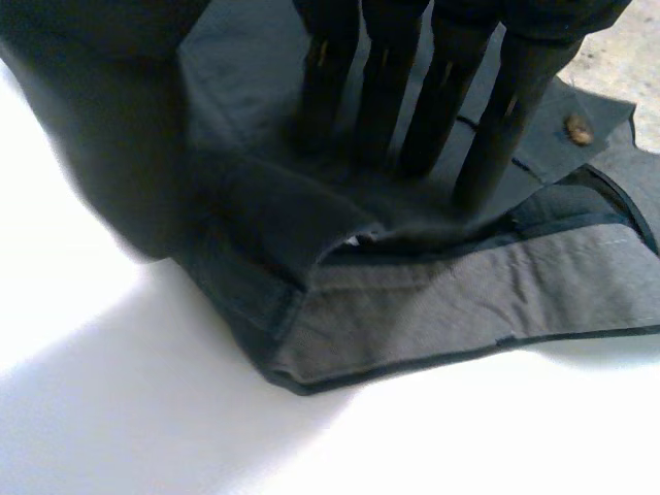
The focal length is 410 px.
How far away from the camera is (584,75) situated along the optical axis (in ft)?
1.86

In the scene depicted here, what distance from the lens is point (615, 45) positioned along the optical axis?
537 mm

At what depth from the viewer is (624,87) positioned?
1.791ft

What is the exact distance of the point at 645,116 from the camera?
545mm

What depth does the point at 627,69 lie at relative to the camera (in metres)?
0.54

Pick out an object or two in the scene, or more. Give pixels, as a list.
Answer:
- cloth [257,207]
- button [579,129]
